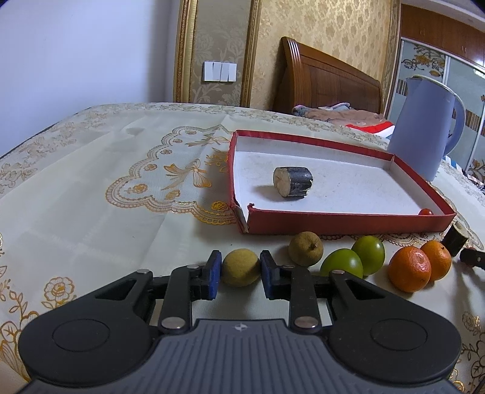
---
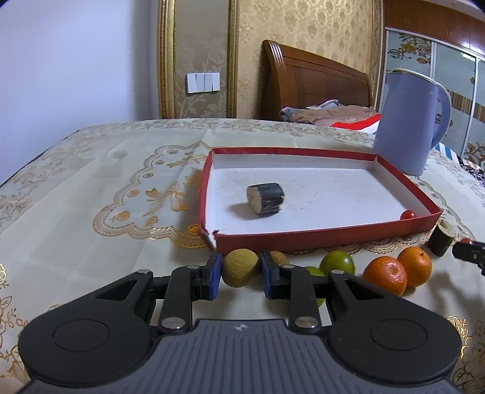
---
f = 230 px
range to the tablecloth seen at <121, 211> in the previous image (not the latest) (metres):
0.20
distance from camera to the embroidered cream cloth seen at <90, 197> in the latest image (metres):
0.28
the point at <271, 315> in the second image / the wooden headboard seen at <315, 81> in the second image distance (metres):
1.59
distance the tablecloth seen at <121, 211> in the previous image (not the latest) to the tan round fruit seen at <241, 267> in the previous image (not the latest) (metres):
0.14
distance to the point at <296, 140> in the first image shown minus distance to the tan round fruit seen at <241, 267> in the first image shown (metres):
0.21
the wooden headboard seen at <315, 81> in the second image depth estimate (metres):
1.36
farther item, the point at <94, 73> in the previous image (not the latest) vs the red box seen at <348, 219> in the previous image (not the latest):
point at <94, 73> in the previous image (not the latest)
